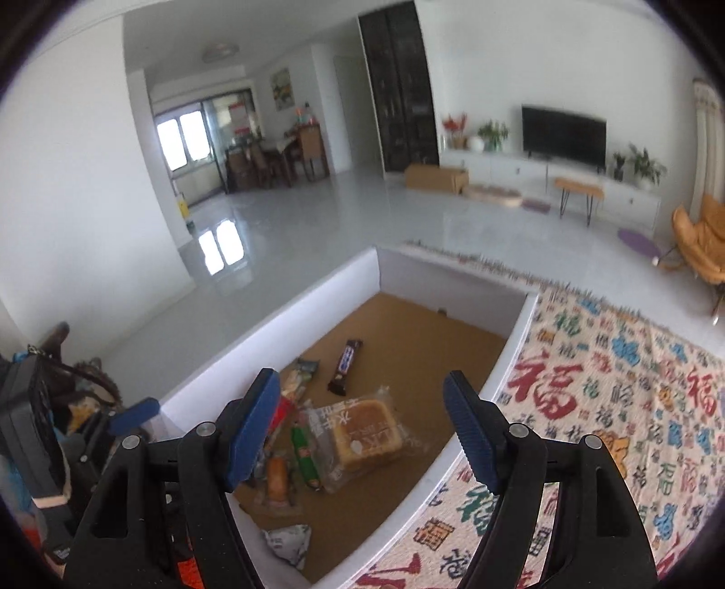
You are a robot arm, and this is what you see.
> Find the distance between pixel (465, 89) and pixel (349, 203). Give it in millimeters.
1780 millimeters
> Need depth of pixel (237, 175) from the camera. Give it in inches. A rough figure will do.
162 inches
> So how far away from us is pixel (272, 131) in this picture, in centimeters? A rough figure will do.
426 centimeters
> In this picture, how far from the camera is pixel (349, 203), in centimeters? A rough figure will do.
277 centimeters
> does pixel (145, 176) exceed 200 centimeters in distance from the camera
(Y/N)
N
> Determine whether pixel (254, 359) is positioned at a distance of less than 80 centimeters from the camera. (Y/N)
Y
